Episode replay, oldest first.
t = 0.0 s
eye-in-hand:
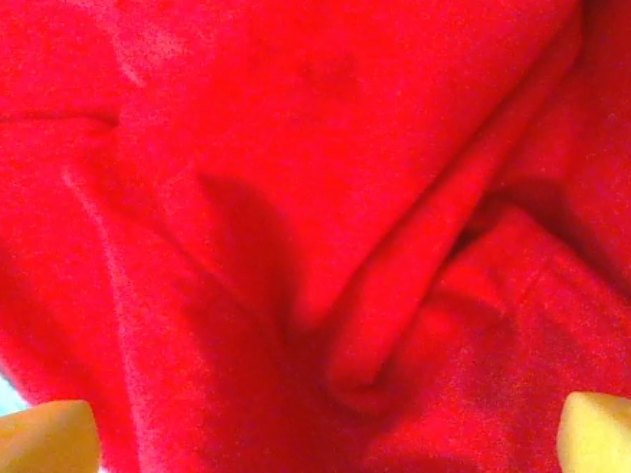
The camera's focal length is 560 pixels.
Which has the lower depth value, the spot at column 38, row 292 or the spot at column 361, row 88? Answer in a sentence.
From the camera's viewpoint, the closer of the spot at column 38, row 292 and the spot at column 361, row 88 is the spot at column 361, row 88.
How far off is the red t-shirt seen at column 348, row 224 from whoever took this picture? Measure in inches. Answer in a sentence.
From the viewpoint of this photo, the red t-shirt seen at column 348, row 224 is 5.5 inches away.
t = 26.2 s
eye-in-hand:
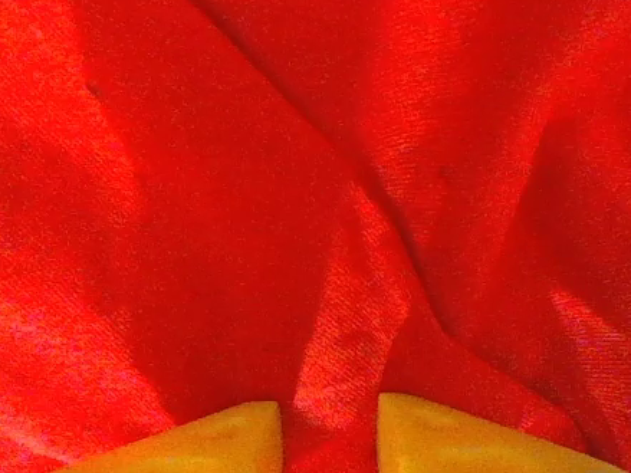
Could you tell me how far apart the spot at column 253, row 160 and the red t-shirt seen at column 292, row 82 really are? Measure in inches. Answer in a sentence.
The spot at column 253, row 160 and the red t-shirt seen at column 292, row 82 sit about 0.5 inches from each other.
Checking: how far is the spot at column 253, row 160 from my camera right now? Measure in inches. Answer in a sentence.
The depth of the spot at column 253, row 160 is 3.3 inches.
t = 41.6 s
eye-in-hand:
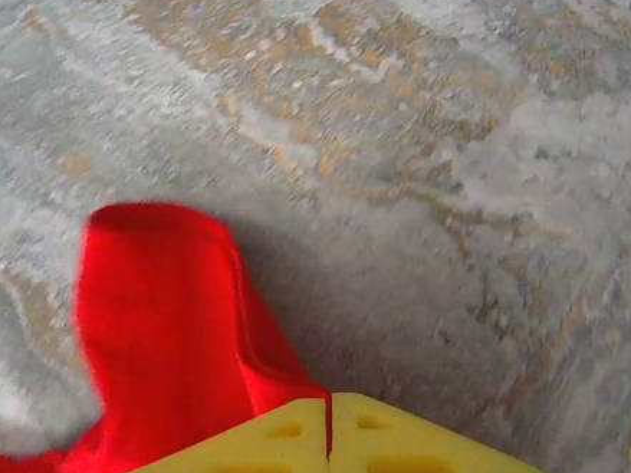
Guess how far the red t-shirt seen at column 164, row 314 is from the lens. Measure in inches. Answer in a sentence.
The range from the camera to the red t-shirt seen at column 164, row 314 is 5.5 inches.
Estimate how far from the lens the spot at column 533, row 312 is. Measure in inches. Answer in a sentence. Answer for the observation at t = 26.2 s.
The z-distance from the camera to the spot at column 533, row 312 is 3.5 inches.
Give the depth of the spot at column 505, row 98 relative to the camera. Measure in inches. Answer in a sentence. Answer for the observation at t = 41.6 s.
In camera coordinates, the spot at column 505, row 98 has a depth of 4.9 inches.
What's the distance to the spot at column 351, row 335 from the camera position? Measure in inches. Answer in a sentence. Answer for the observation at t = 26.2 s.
From where the picture was taken, the spot at column 351, row 335 is about 3.5 inches away.
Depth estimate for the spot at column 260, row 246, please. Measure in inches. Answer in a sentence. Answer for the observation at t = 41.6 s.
From the lens, the spot at column 260, row 246 is about 5.5 inches away.
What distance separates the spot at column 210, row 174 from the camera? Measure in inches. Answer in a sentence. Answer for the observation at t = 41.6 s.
The spot at column 210, row 174 lies at roughly 5.6 inches from the camera.
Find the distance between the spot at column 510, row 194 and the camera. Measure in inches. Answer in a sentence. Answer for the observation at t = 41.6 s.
The camera sees the spot at column 510, row 194 at a depth of 5.0 inches.
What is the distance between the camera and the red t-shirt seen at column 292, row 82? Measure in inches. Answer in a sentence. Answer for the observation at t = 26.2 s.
From where the picture was taken, the red t-shirt seen at column 292, row 82 is about 3.3 inches away.
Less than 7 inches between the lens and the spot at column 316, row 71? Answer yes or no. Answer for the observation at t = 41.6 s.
Yes
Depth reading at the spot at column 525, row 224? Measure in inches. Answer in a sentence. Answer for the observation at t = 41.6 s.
The depth of the spot at column 525, row 224 is 5.0 inches.
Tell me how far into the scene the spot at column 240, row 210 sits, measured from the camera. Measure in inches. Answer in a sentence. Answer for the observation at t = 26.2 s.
The depth of the spot at column 240, row 210 is 3.4 inches.
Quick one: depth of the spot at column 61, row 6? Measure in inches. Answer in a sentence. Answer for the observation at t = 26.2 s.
Looking through the camera, the spot at column 61, row 6 is about 3.0 inches away.
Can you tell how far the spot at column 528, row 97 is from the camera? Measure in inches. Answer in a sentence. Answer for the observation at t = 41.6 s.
Along the camera's viewing axis, the spot at column 528, row 97 is 4.8 inches out.
